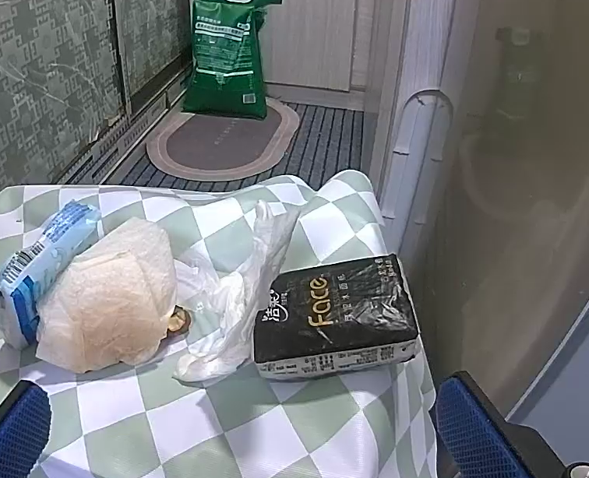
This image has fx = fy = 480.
distance from camera to point 484,12 (m):
0.373
point 216,330 depth (m):
0.243
viewer distance to point 491,128 (m):
0.356
farther from lens, point 250,181 or point 291,274:
point 250,181
point 480,398 distance from lens (m):
0.096
point 264,363 depth estimate (m):
0.203
